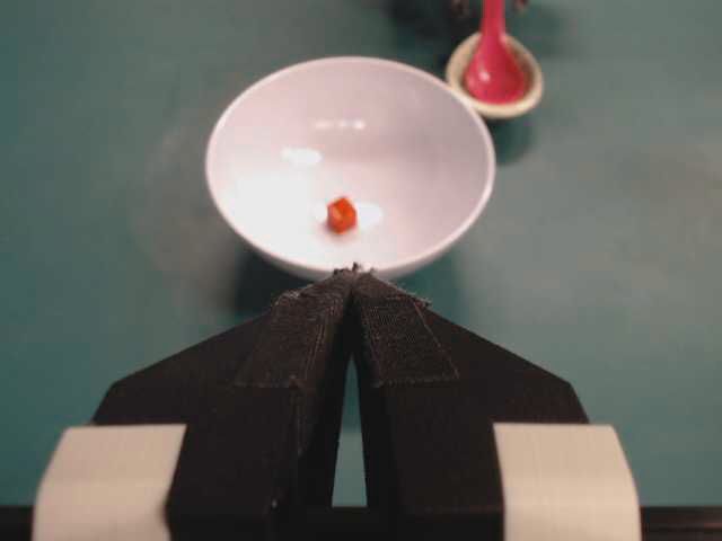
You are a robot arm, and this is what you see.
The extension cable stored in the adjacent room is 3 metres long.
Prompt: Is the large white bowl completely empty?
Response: No, it is not.

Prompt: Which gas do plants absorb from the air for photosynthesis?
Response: Carbon dioxide.

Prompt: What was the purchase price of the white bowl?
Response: The photo cannot tell.

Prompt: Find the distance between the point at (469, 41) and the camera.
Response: About 0.363 m.

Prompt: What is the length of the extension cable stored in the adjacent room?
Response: 3 metres.

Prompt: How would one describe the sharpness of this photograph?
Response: The photograph is somewhat soft and blurry overall.

